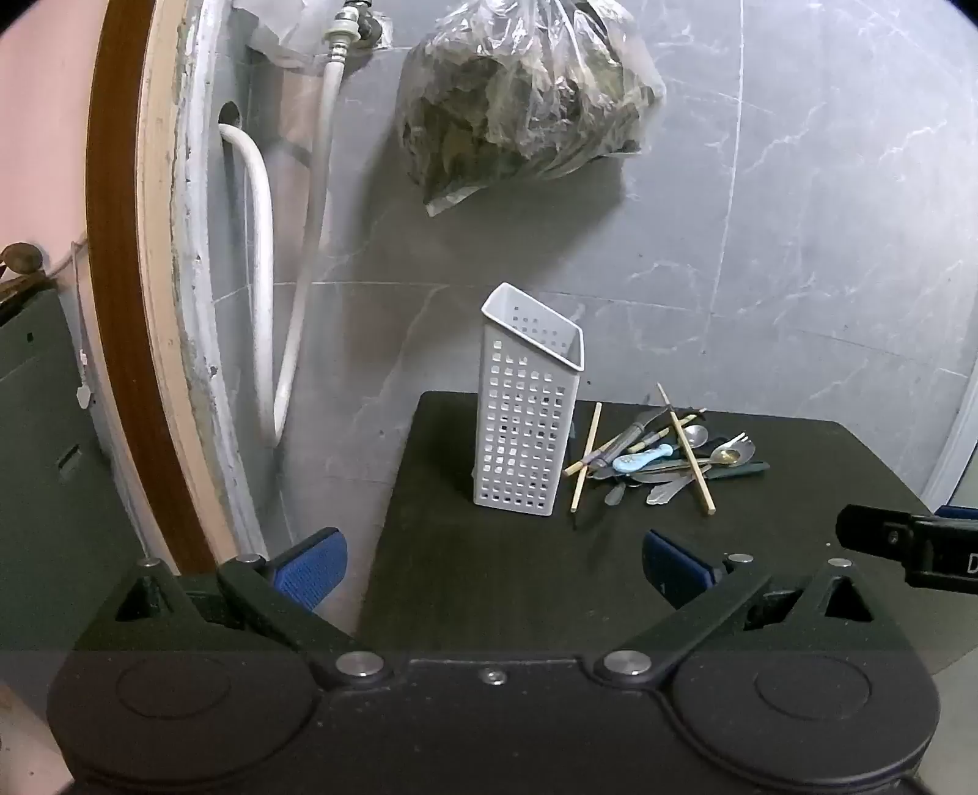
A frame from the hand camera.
Camera distance of the basket? Tell me briefly.
32.5 cm or so.
For a two-finger grasp, how wide is the basket? Tell me briefly.
7.2 cm, roughly.
Can u tell how long the basket is
Tell me briefly.
Around 19.8 cm long.
